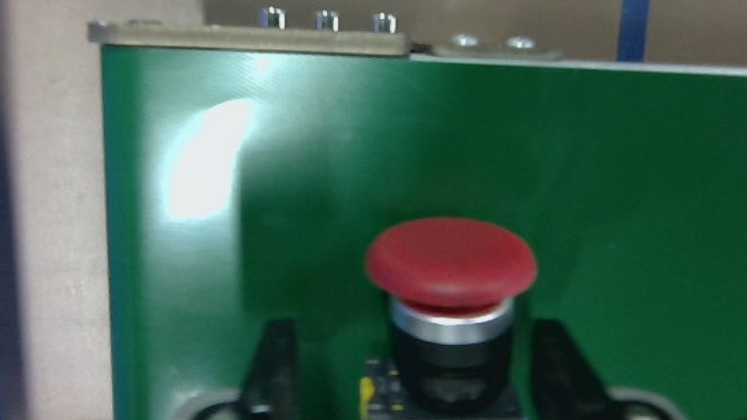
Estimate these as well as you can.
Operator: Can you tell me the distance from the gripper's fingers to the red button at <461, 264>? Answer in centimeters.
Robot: 3.4 centimeters
